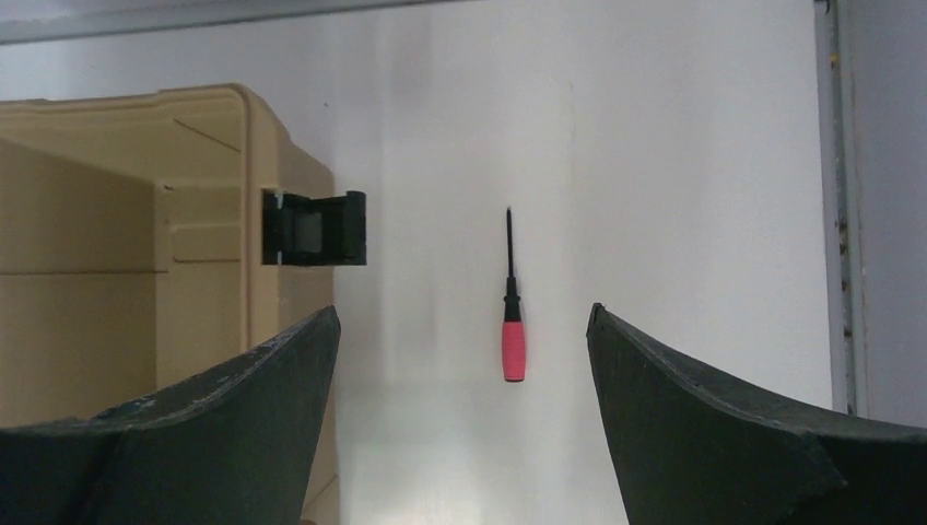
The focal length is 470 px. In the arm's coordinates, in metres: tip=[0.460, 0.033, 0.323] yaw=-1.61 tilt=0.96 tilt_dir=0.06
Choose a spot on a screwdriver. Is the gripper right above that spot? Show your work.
Screwdriver: at (513, 328)
Spot straight below the gripper: (506, 298)
Offset right in the picture ≈ 0.006 m
Offset up in the picture ≈ -0.028 m
Picture right, in the arm's axes = (cos(yaw), sin(yaw)) = (cos(-1.61), sin(-1.61)) = (-0.039, -0.999)
Picture up, in the arm's axes = (-sin(yaw), cos(yaw)) = (0.999, -0.039)
Move = offset right × picture right + offset up × picture up = 0.006 × (-0.039, -0.999) + (-0.028) × (0.999, -0.039) = (-0.028, -0.005) m
New position = tip + move = (0.460, 0.033) + (-0.028, -0.005) = (0.432, 0.028) m
Distance to move = √((-0.028)² + (-0.005)²) = 0.028 m
Lined up (within 0.02 m)? 0.028 ≥ 0.02, so no
